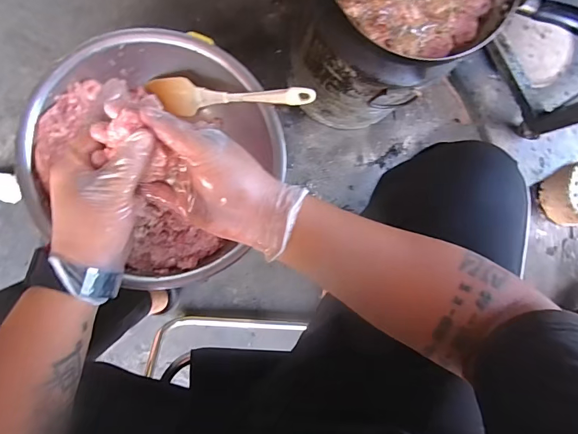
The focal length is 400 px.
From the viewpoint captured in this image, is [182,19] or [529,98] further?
[182,19]

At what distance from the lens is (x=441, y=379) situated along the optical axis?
14.98 inches

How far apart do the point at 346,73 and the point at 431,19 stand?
13.5 cm

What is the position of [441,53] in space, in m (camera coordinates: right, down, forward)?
(0.214, -0.229, 0.568)

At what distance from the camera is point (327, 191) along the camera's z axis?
88.5cm

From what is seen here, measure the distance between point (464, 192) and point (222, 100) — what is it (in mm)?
314

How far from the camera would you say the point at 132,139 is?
31.9 centimetres

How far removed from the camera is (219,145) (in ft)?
1.08

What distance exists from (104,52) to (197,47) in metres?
0.11

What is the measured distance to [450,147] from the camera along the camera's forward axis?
1.444ft

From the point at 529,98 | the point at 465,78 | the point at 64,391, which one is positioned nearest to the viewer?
the point at 64,391

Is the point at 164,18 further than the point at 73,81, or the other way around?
the point at 164,18

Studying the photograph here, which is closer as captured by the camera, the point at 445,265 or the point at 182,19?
the point at 445,265

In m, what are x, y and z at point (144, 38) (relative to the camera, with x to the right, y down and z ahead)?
(-0.176, -0.216, 0.492)

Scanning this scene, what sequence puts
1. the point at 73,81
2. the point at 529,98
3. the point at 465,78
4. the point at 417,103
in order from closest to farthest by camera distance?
the point at 73,81
the point at 529,98
the point at 465,78
the point at 417,103

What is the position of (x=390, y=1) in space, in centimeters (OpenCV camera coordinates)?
(14.1, -29.8, 56.3)

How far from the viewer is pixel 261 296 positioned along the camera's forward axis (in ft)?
2.76

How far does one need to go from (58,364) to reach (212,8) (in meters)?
0.75

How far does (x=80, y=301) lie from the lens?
0.33 metres

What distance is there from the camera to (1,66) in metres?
0.75

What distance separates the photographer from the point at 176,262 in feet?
1.64

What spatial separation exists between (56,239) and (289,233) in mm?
191

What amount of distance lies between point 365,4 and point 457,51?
0.476 feet
